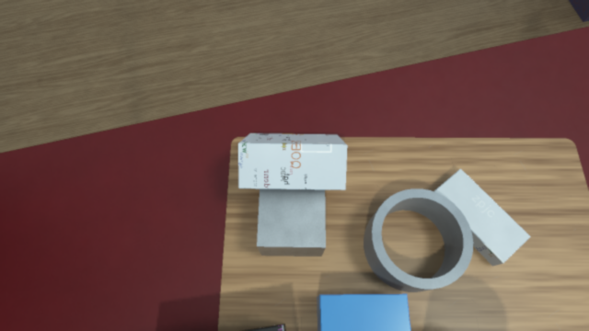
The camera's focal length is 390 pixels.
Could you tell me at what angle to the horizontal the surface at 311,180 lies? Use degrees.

32

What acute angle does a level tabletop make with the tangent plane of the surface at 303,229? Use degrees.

0

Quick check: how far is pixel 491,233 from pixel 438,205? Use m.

0.06

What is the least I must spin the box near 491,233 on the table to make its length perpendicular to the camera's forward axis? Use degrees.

51

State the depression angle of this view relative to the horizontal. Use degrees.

69

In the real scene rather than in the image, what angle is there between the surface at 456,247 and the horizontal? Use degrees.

90

